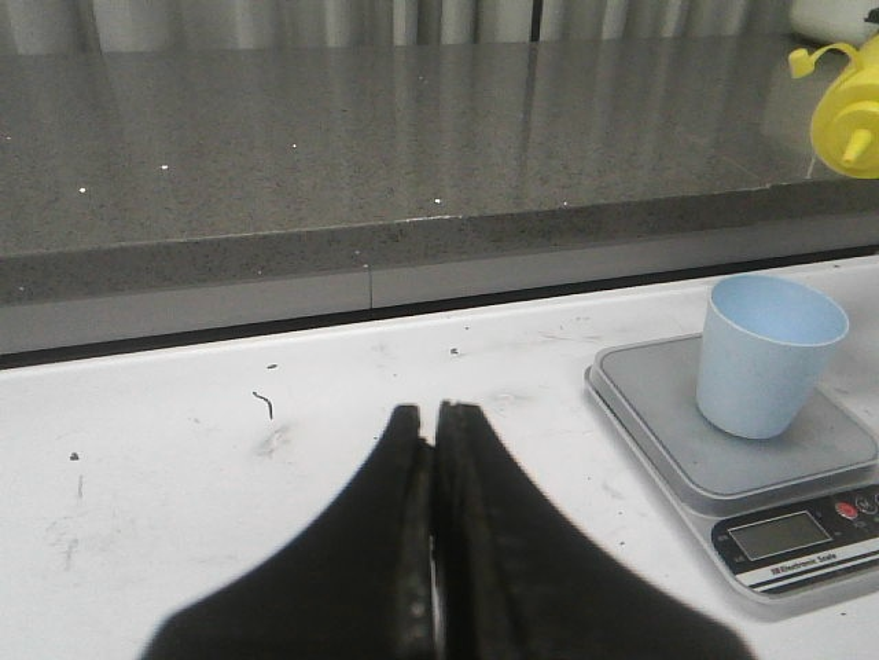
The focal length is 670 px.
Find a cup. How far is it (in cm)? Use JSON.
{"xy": [768, 352], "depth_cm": 37.3}
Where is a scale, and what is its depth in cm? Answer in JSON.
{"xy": [742, 446], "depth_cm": 41.7}
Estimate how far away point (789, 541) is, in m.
0.38
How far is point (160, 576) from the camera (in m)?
0.37
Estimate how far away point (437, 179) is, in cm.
61.5
